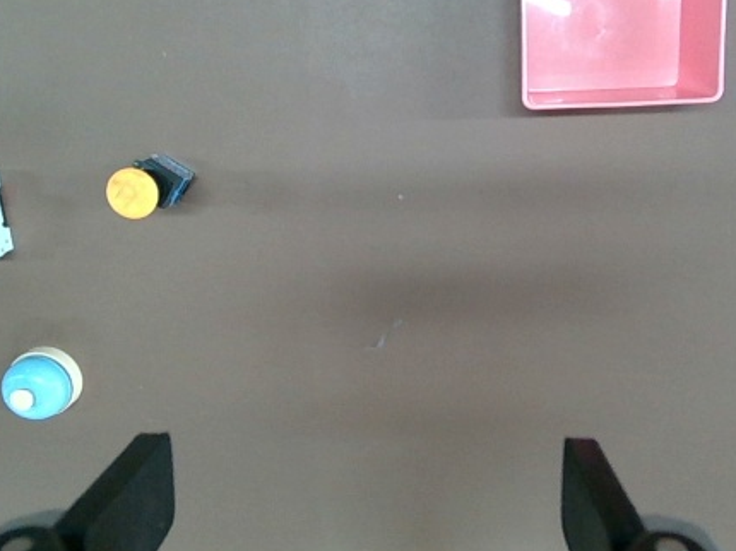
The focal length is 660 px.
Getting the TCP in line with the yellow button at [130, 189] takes 19.9 centimetres left and 4.0 centimetres up.
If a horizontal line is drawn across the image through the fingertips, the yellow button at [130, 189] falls above it.
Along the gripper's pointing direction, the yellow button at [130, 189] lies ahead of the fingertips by 33.3 centimetres.
